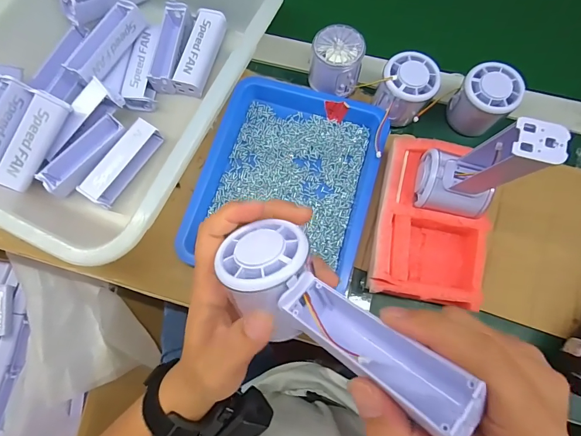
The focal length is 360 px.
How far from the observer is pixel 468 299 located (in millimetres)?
315

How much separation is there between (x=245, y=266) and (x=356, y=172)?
0.718 feet

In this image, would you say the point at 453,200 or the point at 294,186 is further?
the point at 294,186

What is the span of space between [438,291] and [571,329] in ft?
0.445

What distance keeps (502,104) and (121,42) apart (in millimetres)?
406

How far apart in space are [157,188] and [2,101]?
196 mm

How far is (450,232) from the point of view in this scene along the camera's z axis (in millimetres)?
355

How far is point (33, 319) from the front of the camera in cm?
62.2

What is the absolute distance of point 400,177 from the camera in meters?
0.351

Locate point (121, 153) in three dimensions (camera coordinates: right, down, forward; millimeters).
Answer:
(-181, -69, 380)

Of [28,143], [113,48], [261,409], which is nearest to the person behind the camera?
[261,409]

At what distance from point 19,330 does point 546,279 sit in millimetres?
919

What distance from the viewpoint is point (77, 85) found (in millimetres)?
390

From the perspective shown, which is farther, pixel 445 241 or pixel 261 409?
pixel 445 241

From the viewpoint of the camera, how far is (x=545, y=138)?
0.223 m

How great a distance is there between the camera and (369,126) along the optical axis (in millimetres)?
399

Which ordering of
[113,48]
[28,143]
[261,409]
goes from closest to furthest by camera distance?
[261,409] < [28,143] < [113,48]

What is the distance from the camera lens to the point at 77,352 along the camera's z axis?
63.7 cm

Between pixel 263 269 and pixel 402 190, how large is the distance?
196 millimetres

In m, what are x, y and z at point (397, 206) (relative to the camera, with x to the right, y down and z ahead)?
(0.101, -0.011, 0.340)

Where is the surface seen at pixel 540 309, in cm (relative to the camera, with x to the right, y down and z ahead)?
(24.0, 8.7, 35.3)

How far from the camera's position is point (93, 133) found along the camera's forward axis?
0.384m

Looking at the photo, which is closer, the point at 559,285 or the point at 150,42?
the point at 559,285
